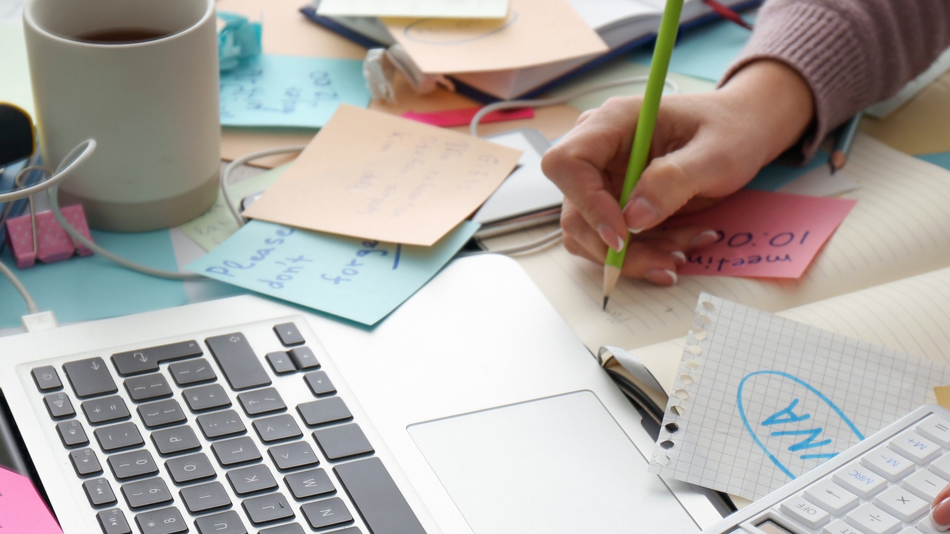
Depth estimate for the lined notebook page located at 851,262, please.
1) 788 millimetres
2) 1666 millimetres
1
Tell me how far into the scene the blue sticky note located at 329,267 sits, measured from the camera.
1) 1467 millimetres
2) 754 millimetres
2
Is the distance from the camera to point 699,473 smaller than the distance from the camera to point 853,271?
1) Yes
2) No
1
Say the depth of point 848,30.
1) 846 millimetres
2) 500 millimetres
1
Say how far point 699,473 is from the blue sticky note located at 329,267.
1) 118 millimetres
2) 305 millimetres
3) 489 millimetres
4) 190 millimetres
4
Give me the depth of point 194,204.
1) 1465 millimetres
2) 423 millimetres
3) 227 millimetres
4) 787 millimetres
4
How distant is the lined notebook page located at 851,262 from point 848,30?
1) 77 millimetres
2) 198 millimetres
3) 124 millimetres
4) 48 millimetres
3
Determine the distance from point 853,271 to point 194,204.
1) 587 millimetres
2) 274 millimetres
2
